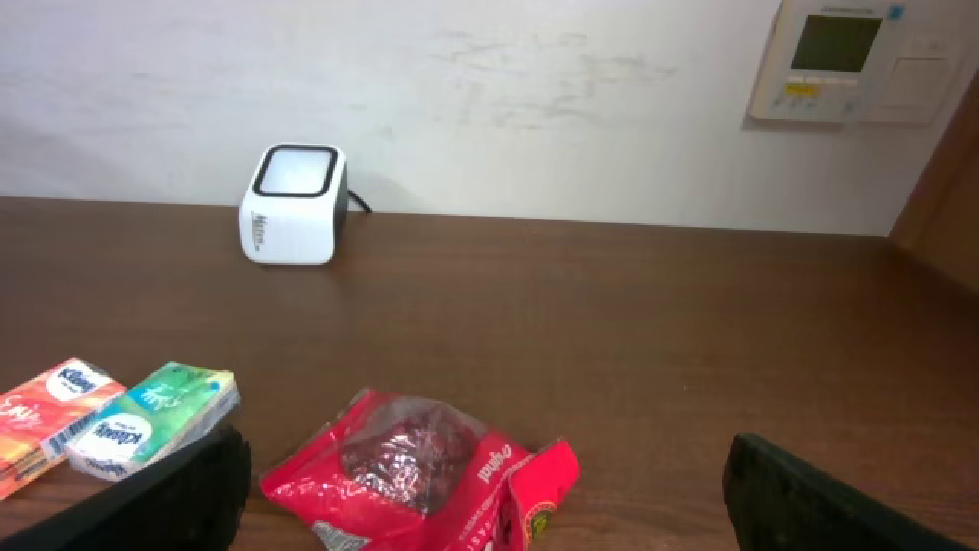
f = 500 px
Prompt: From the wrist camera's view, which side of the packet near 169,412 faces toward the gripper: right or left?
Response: right

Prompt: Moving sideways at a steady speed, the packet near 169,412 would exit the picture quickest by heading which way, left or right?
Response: left

